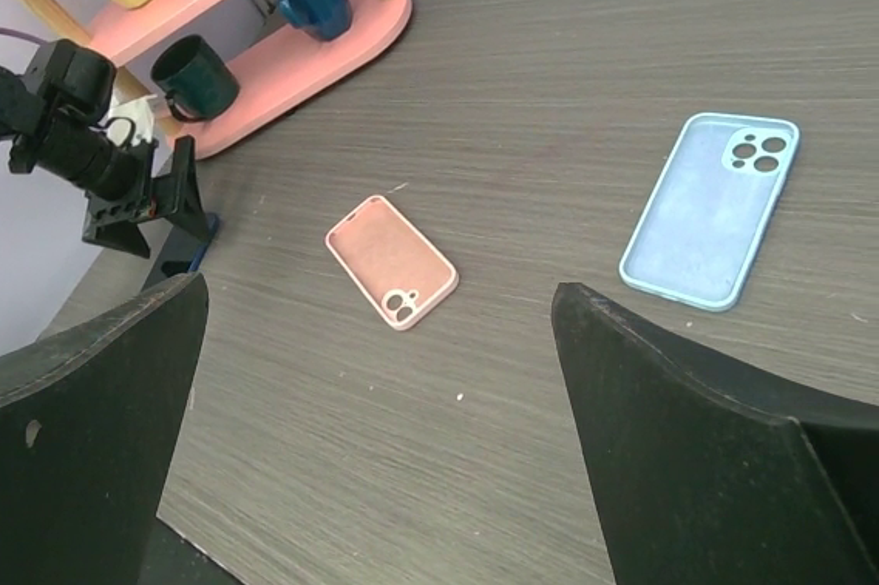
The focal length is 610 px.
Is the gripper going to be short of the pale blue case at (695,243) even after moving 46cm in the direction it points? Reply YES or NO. NO.
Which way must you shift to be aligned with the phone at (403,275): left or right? right
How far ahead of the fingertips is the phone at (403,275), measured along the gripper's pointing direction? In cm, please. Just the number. 23.5
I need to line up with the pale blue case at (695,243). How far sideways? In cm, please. right: 23.1
